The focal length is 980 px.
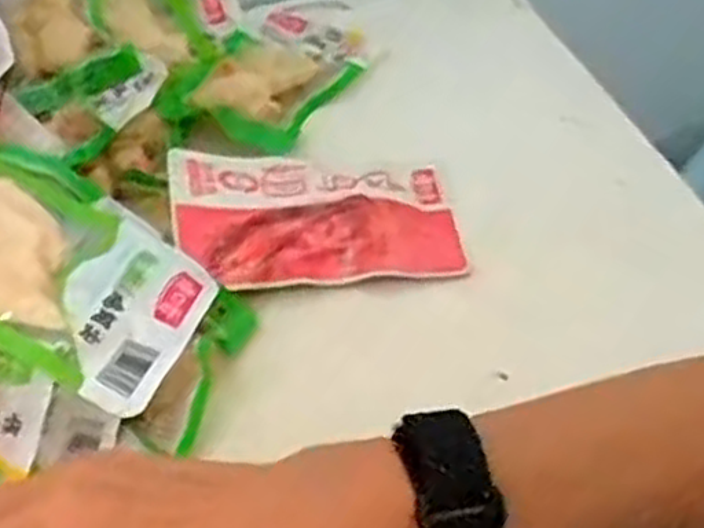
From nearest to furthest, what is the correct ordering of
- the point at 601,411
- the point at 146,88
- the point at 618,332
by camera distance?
the point at 601,411
the point at 146,88
the point at 618,332

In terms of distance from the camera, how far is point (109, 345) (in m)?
0.395

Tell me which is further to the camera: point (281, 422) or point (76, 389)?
point (281, 422)

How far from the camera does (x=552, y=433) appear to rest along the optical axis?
362mm

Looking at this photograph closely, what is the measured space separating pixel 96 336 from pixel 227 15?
0.857 ft

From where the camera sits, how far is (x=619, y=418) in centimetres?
35.5

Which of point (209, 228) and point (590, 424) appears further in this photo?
point (209, 228)

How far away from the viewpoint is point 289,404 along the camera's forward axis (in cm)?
44.3

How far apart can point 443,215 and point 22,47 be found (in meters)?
0.232

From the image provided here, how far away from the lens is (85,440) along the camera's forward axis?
1.284 feet

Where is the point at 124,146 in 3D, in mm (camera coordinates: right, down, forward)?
(-116, -60, 503)

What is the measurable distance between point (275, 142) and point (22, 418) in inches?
7.94

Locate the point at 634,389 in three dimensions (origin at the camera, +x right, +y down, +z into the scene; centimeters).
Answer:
(10.2, 4.5, 35.3)

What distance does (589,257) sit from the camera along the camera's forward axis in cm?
57.4

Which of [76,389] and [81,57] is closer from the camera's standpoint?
[76,389]

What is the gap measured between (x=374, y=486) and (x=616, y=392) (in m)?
0.097

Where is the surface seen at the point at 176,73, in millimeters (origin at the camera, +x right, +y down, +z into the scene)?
(-96, -104, 544)

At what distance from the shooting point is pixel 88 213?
1.406 feet

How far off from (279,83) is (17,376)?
0.229 metres

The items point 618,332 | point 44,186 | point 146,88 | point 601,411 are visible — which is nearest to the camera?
point 601,411

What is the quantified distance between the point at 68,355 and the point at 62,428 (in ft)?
0.101

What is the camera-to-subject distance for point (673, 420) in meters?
0.351

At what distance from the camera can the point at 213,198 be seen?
46.7 cm
